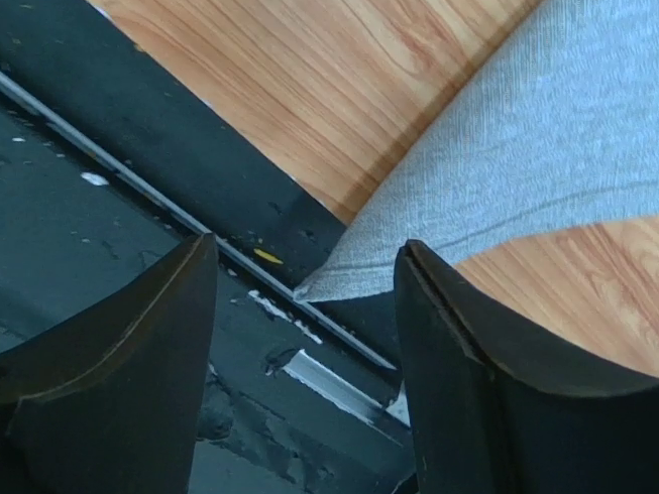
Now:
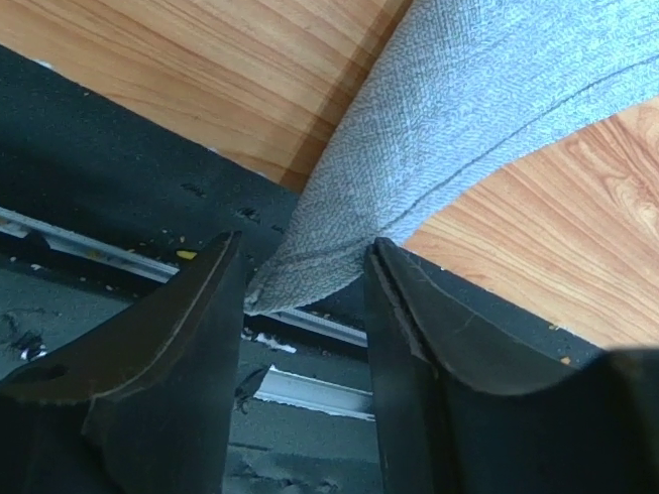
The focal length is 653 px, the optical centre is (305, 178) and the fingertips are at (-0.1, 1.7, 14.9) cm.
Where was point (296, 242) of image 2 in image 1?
[339, 256]
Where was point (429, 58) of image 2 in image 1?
[445, 148]
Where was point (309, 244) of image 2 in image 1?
[347, 258]
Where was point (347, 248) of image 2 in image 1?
[373, 267]
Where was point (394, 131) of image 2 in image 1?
[415, 191]
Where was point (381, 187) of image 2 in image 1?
[402, 228]
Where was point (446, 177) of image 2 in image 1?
[455, 239]
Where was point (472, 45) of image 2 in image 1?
[476, 145]
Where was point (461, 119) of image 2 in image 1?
[467, 196]
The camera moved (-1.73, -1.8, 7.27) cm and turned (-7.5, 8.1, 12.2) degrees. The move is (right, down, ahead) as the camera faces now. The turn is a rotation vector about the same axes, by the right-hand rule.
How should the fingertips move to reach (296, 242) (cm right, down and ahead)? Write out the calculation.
In image 1: (339, 256)
Lens distortion: small
Corrected for the turn = (339, 256) rotated by (7.5, -8.1, -12.2) degrees = (254, 172)
Shift in y = 172 − 242 = -70 px
Pixels from centre = 172 − 178 = -6 px
Depth = (focal length × move down − pixels from centre × move ahead) ÷ shift = (653 × (-1.8) − (-6) × 7.27) ÷ (-70) = (-1175.4 − (-43.62)) ÷ (-70) = -1131.78 ÷ (-70) = 16.2 cm
Right of the camera = (x − centre x) × depth ÷ focal length = (296 − 305) × 16.2 ÷ 653 = -0.2 cm
Down from the camera = (y − centre y) × depth ÷ focal length = (242 − 178) × 16.2 ÷ 653 = 1.6 cm
From the fingertips = (right, down, depth) − fingertips = (-0.2, 1.6, 16.2) − (-0.1, 1.7, 14.9) = (-0.1, -0.1, 1.3) cm
Between the fingers? maybe
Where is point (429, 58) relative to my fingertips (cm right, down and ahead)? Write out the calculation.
In image 1: (445, 148)
Lens distortion: small
Corrected for the turn = (445, 148) rotated by (7.5, -8.1, -12.2) degrees = (334, 44)
Shift in x = 334 − 429 = -95 px
Pixels from centre = 334 − 305 = 29 px
Depth = (focal length × move right − pixels from centre × move ahead) ÷ shift = (653 × (-1.73) − 29 × 7.27) ÷ (-95) = (-1129.69 − 210.83) ÷ (-95) = -1340.52 ÷ (-95) = 14.1 cm
Right of the camera = (x − centre x) × depth ÷ focal length = (429 − 305) × 14.1 ÷ 653 = 2.7 cm
Down from the camera = (y − centre y) × depth ÷ focal length = (58 − 178) × 14.1 ÷ 653 = -2.6 cm
From the fingertips = (right, down, depth) − fingertips = (2.7, -2.6, 14.1) − (-0.1, 1.7, 14.9) = (2.8, -4.3, -0.8) cm
Between the fingers? no
